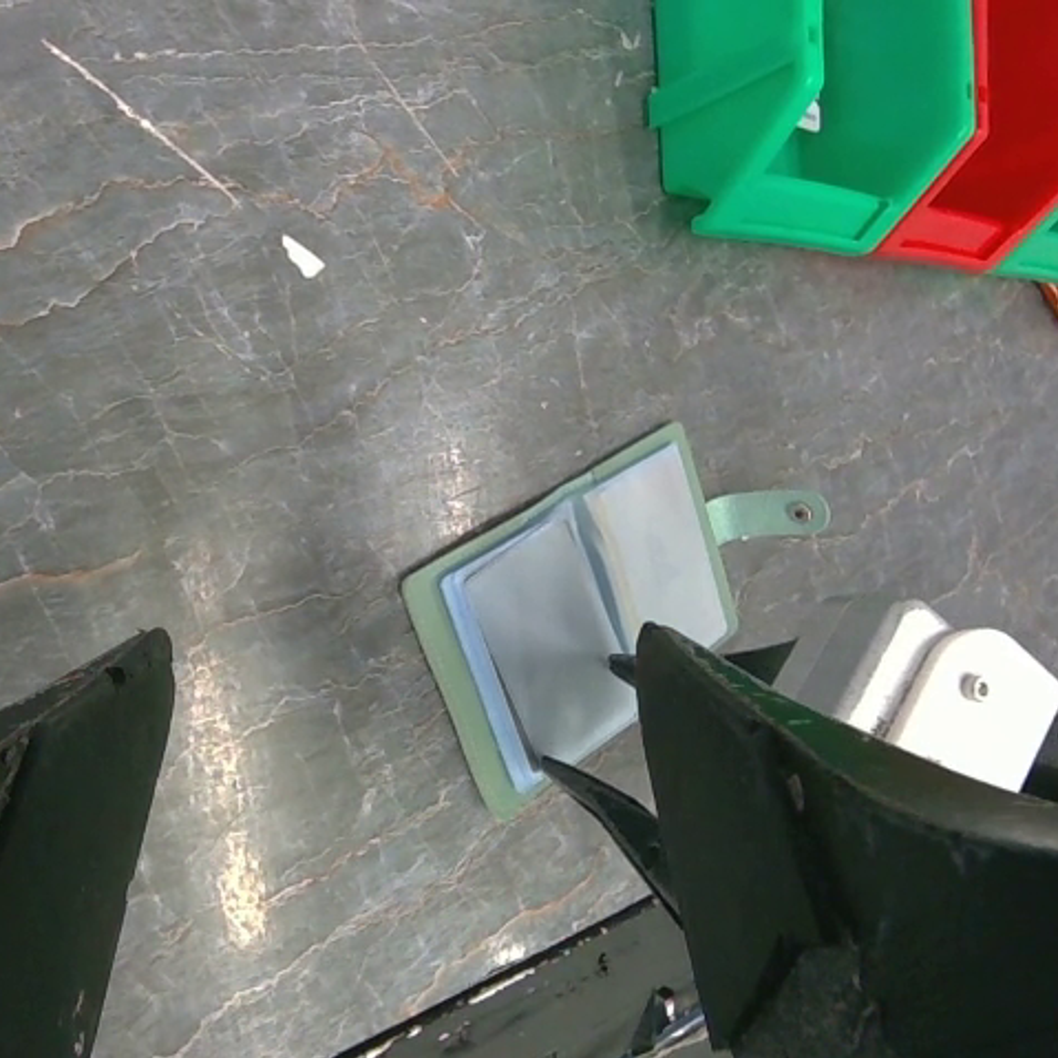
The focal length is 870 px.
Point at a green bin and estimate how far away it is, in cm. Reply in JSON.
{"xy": [756, 144], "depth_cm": 32.6}
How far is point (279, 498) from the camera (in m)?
0.285
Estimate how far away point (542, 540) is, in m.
0.339
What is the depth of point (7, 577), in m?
0.242
